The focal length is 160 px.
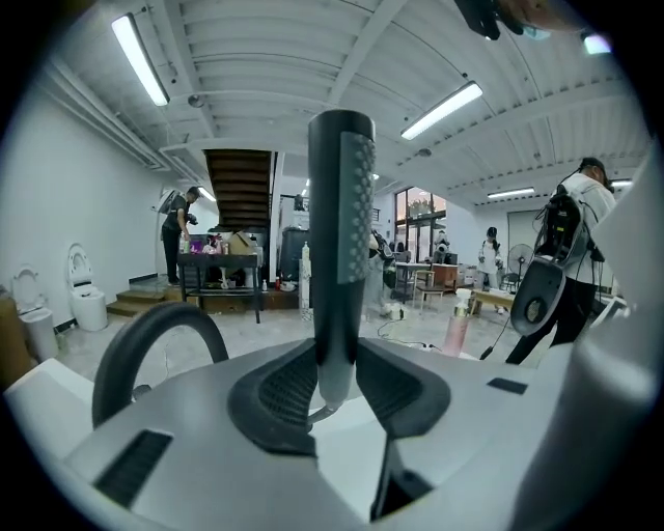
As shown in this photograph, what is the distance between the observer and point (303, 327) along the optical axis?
178.9 centimetres

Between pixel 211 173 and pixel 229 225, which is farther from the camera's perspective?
pixel 229 225

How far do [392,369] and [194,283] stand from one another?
282.9cm

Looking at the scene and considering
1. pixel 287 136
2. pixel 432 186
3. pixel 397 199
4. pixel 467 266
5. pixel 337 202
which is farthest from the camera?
pixel 397 199

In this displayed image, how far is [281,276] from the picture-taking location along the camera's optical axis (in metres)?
2.521

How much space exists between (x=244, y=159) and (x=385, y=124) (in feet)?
8.341

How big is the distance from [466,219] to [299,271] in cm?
593.6

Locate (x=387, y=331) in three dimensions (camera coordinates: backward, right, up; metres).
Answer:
(-1.739, 0.657, -0.805)

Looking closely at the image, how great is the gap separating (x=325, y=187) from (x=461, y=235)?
6.583 m

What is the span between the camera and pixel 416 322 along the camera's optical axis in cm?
197.1

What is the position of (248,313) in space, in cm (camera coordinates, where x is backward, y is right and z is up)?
(-202.0, -120.7, -70.3)

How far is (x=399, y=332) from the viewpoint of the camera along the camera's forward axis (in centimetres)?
170.4

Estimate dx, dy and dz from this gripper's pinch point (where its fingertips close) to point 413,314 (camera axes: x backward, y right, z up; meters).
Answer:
(-2.114, 1.253, -0.733)

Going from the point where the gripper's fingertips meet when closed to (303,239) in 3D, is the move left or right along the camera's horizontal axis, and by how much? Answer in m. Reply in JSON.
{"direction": "left", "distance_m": 0.495}

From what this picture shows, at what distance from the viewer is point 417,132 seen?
1483mm

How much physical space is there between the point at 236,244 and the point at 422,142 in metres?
3.361

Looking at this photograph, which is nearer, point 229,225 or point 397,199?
point 229,225

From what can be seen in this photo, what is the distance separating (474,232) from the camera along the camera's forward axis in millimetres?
4203

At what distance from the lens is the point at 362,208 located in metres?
0.062

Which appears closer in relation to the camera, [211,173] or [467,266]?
[211,173]

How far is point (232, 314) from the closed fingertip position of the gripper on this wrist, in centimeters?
237.1

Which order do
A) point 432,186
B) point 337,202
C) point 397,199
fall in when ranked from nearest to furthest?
point 337,202 < point 432,186 < point 397,199

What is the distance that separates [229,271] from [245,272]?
38.5cm

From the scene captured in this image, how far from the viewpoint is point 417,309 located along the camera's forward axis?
2.455m

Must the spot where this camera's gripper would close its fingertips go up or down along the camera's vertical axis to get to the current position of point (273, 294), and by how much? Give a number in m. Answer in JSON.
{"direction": "down", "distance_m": 0.385}

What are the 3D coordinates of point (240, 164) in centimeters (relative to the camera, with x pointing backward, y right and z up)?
(-241.6, -176.9, 192.2)

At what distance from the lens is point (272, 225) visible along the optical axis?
239.2 cm
